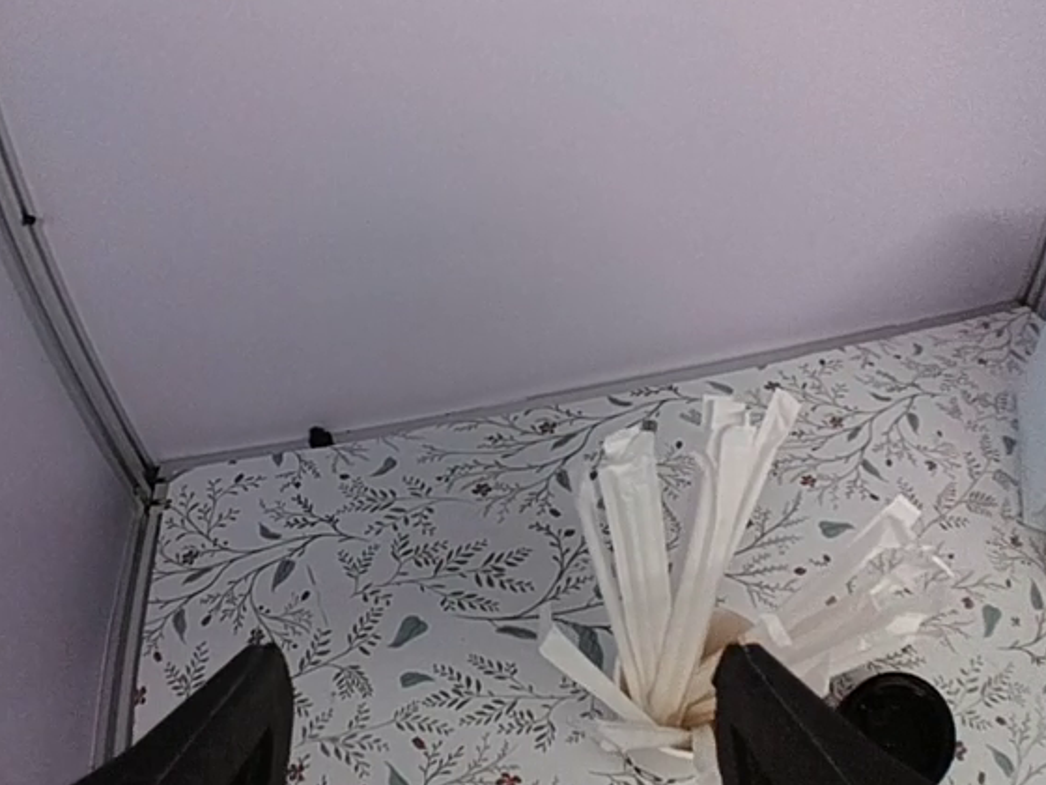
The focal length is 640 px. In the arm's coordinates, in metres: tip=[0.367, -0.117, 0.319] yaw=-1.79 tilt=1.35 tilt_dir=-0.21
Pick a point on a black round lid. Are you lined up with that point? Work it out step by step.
Black round lid: at (899, 709)
Going straight down, the gripper lands: below the image
Error right in the image ~ 0.252 m
Error up in the image ~ 0.070 m
Image right, in the arm's axes = (cos(yaw), sin(yaw)) = (cos(-1.79), sin(-1.79)) = (-0.217, -0.976)
Image up, in the arm's axes = (-sin(yaw), cos(yaw)) = (0.976, -0.217)
Move = error right * image right + error up * image up = 0.252 * (-0.217, -0.976) + 0.070 * (0.976, -0.217) = (0.014, -0.261) m
Goal = tip + move = (0.367, -0.117) + (0.014, -0.261) = (0.381, -0.378) m
Distance to move = sqrt(0.014**2 + (-0.261)**2) = 0.261 m
Lined up (within 0.02 m)? 0.261 >= 0.02, so no
